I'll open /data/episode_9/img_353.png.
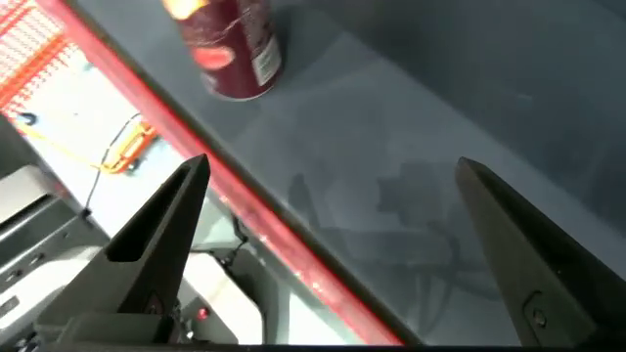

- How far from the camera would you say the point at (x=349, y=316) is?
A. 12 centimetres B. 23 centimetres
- B.
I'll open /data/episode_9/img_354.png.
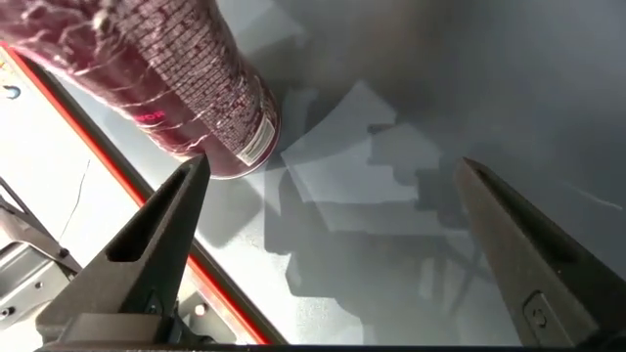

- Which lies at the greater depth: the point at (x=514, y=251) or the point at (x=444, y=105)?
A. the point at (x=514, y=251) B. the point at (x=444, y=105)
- B.
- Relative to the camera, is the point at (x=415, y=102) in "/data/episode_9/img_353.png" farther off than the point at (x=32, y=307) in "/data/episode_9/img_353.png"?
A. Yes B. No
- B.
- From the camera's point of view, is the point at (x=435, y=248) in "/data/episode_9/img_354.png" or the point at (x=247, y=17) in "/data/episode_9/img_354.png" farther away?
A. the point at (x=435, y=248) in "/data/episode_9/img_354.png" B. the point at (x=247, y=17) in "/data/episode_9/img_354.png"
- B.
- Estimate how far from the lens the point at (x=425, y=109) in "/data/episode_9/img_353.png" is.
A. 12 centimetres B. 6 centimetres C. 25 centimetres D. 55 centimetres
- C.
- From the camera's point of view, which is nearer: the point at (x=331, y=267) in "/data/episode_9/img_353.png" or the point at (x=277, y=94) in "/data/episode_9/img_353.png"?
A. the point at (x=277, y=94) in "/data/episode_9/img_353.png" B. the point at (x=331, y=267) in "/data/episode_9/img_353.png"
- B.
